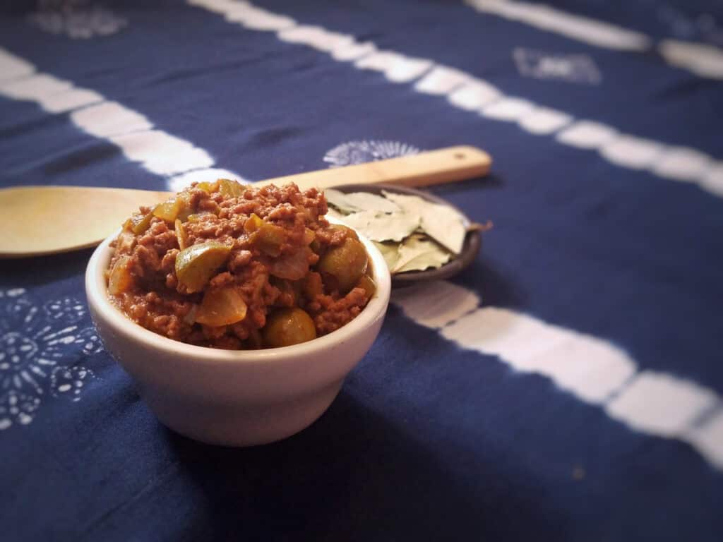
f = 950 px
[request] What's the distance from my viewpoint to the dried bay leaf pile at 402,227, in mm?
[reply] The dried bay leaf pile at 402,227 sits about 448 mm away.
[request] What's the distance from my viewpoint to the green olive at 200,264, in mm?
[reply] The green olive at 200,264 sits about 317 mm away.
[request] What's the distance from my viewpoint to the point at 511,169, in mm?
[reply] The point at 511,169 sits about 591 mm away.
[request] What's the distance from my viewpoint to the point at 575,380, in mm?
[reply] The point at 575,380 sits about 410 mm away.
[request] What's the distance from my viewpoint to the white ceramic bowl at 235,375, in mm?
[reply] The white ceramic bowl at 235,375 sits about 304 mm away.
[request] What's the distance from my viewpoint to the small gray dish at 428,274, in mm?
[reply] The small gray dish at 428,274 sits about 425 mm away.
